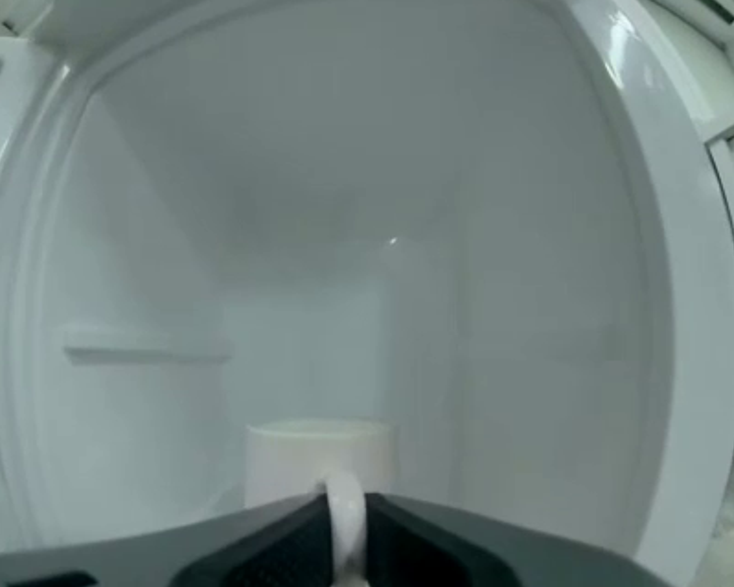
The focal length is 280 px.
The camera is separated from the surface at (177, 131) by 16.1 centimetres.
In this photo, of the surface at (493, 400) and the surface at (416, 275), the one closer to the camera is the surface at (493, 400).
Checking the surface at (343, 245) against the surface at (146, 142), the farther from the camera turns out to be the surface at (343, 245).
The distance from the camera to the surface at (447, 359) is 21.2 centimetres.
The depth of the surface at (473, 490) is 17.6 centimetres.
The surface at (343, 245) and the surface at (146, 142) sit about 16.2 centimetres from each other.
